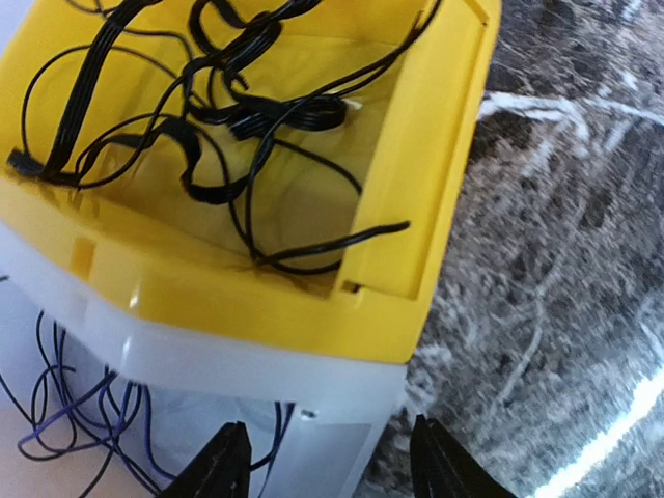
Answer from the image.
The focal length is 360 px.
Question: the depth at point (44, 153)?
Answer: 121 mm

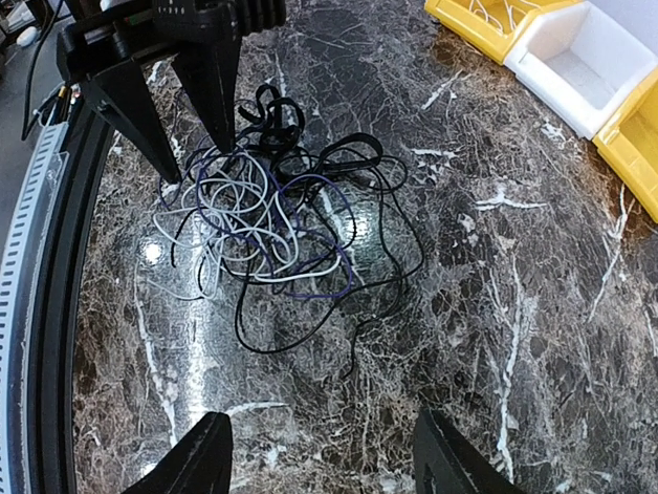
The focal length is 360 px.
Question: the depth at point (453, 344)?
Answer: 235 mm

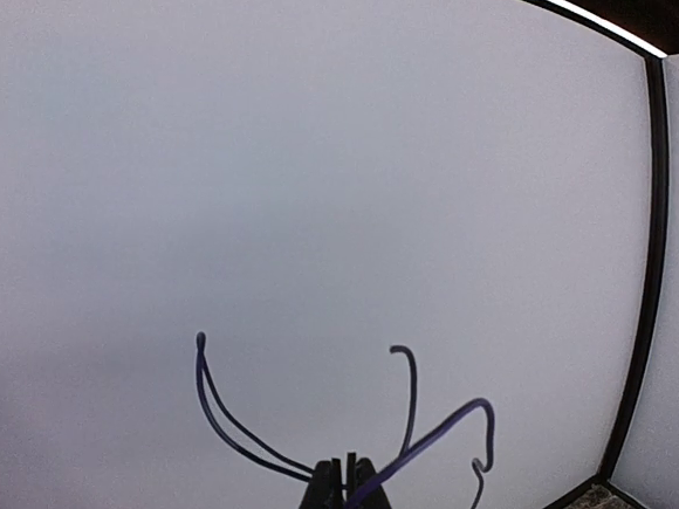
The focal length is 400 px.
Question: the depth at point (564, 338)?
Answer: 591 mm

